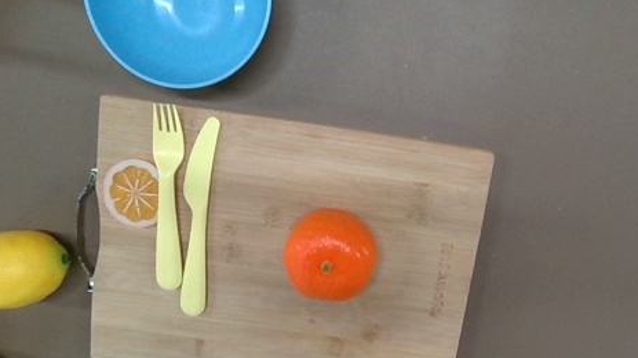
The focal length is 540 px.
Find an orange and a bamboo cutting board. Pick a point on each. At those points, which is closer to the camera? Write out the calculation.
Orange: pixel (332, 245), depth ≈ 40.6 cm
Bamboo cutting board: pixel (387, 342), depth ≈ 48.3 cm
Comparison: 40.6 < 48.3
Closer to the camera: orange
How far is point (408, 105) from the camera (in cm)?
45.1
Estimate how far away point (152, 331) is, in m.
0.48
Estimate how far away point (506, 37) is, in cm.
44.1
